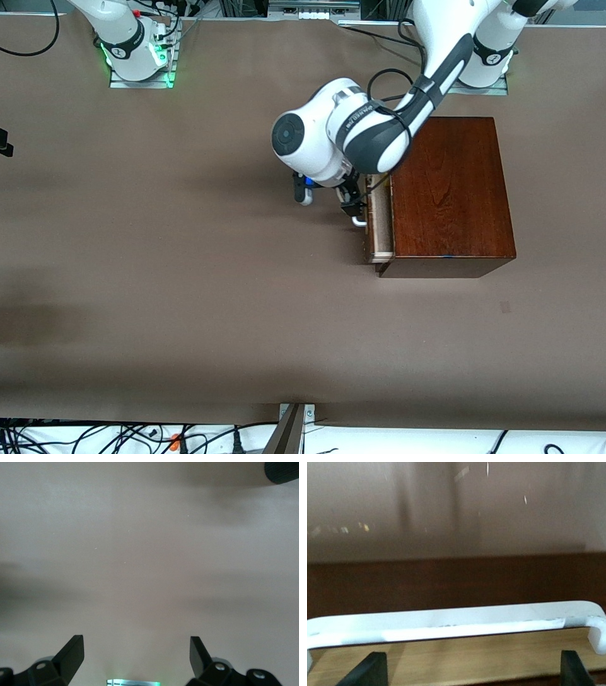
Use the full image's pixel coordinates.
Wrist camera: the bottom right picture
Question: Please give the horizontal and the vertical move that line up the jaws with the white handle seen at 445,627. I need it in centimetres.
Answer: Left by 1.3cm, up by 2.5cm.

